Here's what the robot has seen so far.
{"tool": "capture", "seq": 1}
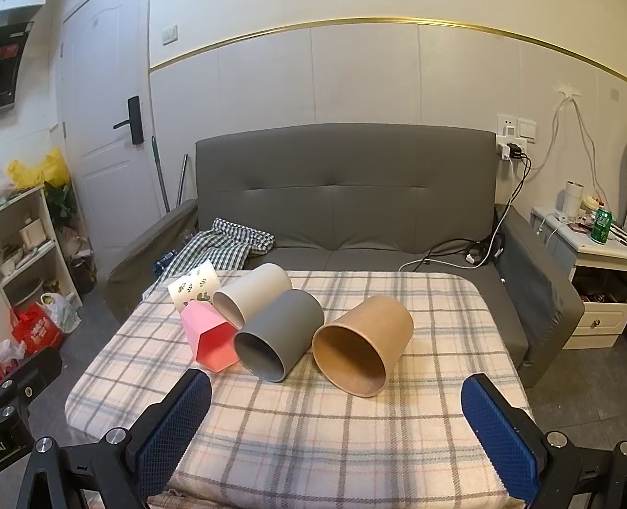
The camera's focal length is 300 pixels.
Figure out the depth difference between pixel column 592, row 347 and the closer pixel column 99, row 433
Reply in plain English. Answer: The distance from the camera to pixel column 592, row 347 exceeds that to pixel column 99, row 433 by 56.9 centimeters.
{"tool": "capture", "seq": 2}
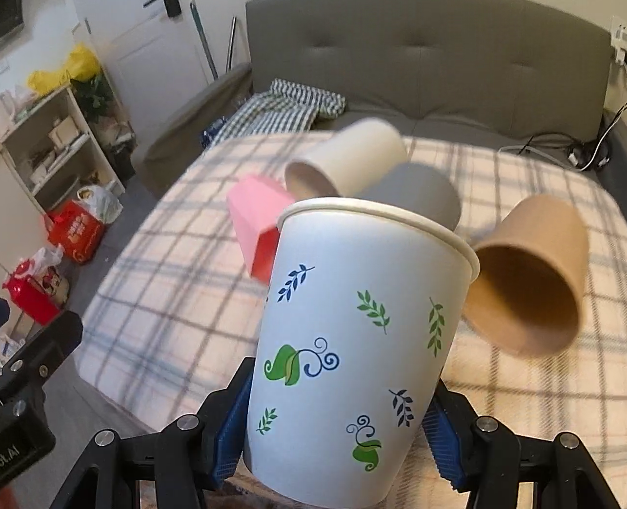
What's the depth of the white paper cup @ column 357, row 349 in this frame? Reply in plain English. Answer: From where the picture was taken, the white paper cup @ column 357, row 349 is about 7.1 centimeters away.
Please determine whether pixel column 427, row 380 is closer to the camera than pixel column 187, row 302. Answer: yes
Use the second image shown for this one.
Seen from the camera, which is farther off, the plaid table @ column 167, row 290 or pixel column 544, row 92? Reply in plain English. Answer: Of the plaid table @ column 167, row 290 and pixel column 544, row 92, the one sitting further away is pixel column 544, row 92.
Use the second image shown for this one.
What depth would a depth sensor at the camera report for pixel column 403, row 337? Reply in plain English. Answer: From the lens, pixel column 403, row 337 is about 7.2 centimeters away.
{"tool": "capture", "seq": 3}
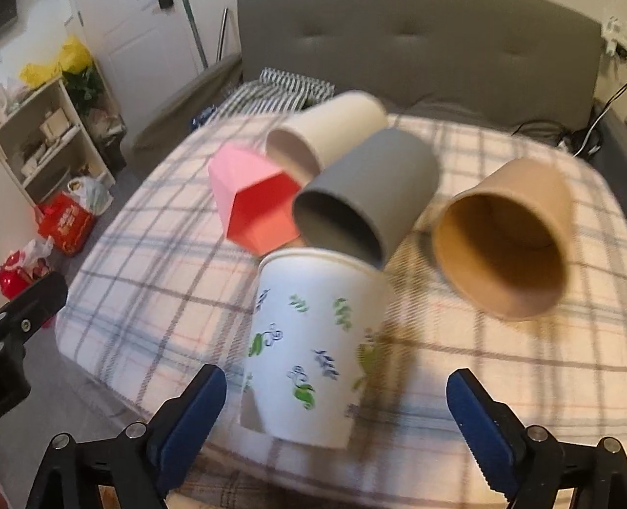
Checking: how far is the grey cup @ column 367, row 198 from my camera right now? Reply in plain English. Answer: From the look of it, the grey cup @ column 367, row 198 is 15.8 centimeters from the camera.
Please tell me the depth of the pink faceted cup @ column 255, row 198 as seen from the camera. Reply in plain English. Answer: From where the picture was taken, the pink faceted cup @ column 255, row 198 is about 19.8 centimeters away.
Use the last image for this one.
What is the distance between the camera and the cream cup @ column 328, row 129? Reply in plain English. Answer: The camera sees the cream cup @ column 328, row 129 at a depth of 22.3 centimeters.
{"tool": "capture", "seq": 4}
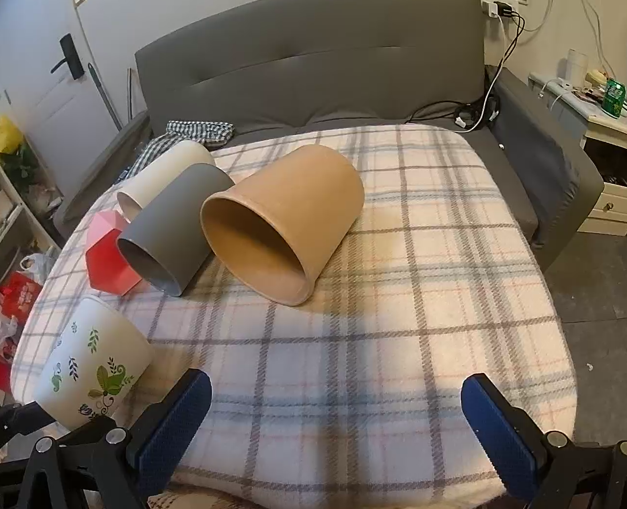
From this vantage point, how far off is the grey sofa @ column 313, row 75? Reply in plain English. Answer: From the viewpoint of this photo, the grey sofa @ column 313, row 75 is 78.9 centimeters away.
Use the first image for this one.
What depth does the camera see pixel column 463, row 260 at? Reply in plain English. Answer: Pixel column 463, row 260 is at a depth of 92.9 centimeters.
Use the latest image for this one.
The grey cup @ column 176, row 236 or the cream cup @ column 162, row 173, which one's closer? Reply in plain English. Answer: Out of the cream cup @ column 162, row 173 and the grey cup @ column 176, row 236, closest to the camera is the grey cup.
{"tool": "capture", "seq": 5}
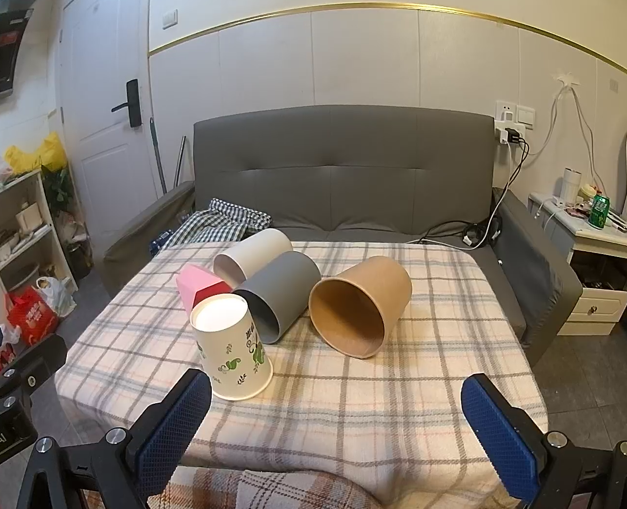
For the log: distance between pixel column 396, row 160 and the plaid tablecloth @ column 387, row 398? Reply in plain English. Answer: The estimated distance from the plaid tablecloth @ column 387, row 398 to pixel column 396, row 160 is 87.7 centimeters.
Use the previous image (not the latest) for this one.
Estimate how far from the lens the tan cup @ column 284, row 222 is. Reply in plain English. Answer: The depth of the tan cup @ column 284, row 222 is 15.3 centimeters.
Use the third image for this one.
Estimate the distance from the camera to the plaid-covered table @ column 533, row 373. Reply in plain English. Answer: The range from the camera to the plaid-covered table @ column 533, row 373 is 13.7 centimeters.
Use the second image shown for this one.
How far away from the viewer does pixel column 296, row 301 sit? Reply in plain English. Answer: Pixel column 296, row 301 sits 8.0 centimeters from the camera.
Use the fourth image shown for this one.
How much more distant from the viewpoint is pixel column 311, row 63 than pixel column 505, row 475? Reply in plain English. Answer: With pixel column 505, row 475 set to zero depth, pixel column 311, row 63 sits at 70.9 centimeters.
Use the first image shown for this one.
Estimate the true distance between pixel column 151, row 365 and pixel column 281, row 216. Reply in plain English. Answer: The distance separating pixel column 151, row 365 and pixel column 281, row 216 is roughly 82.4 centimeters.
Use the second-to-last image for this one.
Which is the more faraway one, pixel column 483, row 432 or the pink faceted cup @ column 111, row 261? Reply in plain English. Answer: Between the pink faceted cup @ column 111, row 261 and pixel column 483, row 432, the one that lies farther from the camera is the pink faceted cup @ column 111, row 261.
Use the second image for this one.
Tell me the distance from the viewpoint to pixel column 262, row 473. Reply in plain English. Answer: Pixel column 262, row 473 has a depth from the camera of 7.1 centimeters.
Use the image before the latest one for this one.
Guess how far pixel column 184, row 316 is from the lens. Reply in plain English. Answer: The camera sees pixel column 184, row 316 at a depth of 21.7 centimeters.
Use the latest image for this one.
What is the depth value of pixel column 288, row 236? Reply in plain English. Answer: The range from the camera to pixel column 288, row 236 is 104.7 centimeters.
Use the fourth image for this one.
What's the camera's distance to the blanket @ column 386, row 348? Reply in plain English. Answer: The blanket @ column 386, row 348 sits 16.9 centimeters from the camera.
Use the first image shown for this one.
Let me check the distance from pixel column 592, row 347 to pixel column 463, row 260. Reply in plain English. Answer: In the real scene, pixel column 592, row 347 and pixel column 463, row 260 are separated by 76.1 centimeters, point to point.
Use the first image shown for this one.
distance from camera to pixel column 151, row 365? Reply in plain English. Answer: From the look of it, pixel column 151, row 365 is 34.5 centimeters from the camera.
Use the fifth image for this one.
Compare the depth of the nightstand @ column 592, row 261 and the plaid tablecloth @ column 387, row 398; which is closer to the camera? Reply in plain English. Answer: Measured from the camera, the closer of the nightstand @ column 592, row 261 and the plaid tablecloth @ column 387, row 398 is the plaid tablecloth.
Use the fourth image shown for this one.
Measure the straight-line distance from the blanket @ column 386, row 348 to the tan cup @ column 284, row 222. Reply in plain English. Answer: The distance from the blanket @ column 386, row 348 to the tan cup @ column 284, row 222 is 9.4 centimeters.
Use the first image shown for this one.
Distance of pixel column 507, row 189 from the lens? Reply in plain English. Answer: Pixel column 507, row 189 appears at a camera distance of 96.9 centimeters.
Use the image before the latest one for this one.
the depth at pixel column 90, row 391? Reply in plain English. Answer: Pixel column 90, row 391 appears at a camera distance of 12.4 centimeters.
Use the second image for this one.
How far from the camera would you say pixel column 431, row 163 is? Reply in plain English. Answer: Relative to the camera, pixel column 431, row 163 sits at a depth of 31.3 centimeters.
